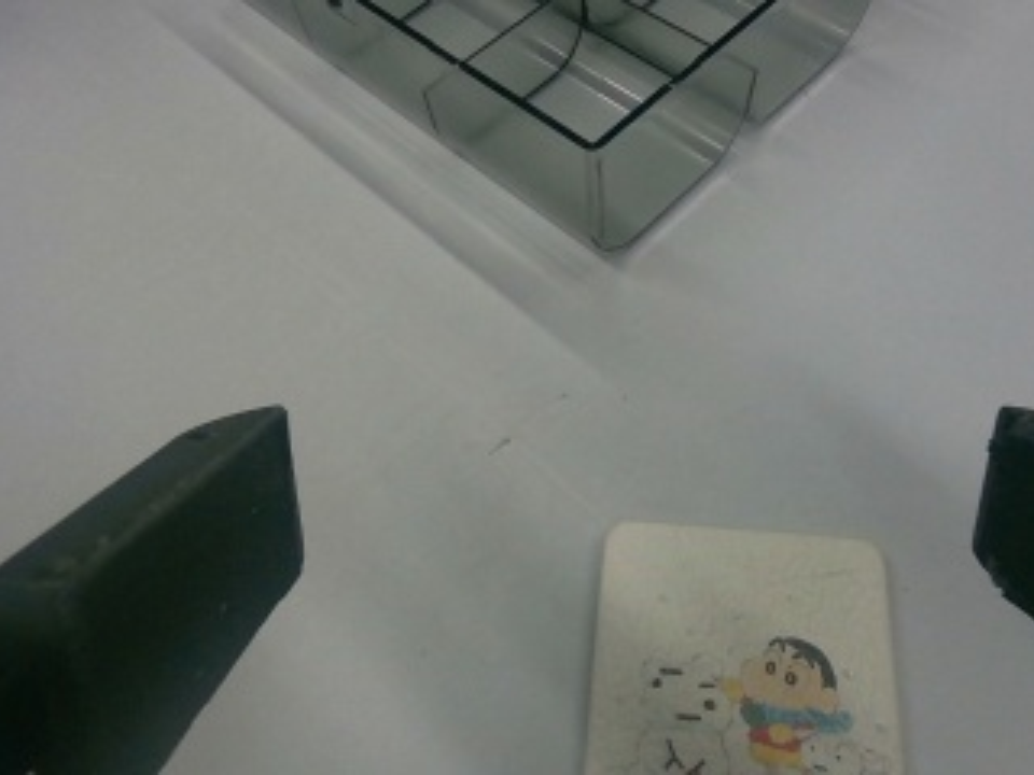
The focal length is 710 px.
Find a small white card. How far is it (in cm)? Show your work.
Location: (748, 663)
Endpoints: (596, 649), (890, 649)
Apparent span = 890 − 596 = 294 px
Real span ≈ 5.9 cm
Depth = focal length × real span ÷ apparent span = 710 × 5.9 ÷ 294 = 14.2 cm
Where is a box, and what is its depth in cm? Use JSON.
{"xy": [602, 98], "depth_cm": 21.2}
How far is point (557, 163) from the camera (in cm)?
15.8
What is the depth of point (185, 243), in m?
0.199
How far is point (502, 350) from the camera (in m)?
0.177
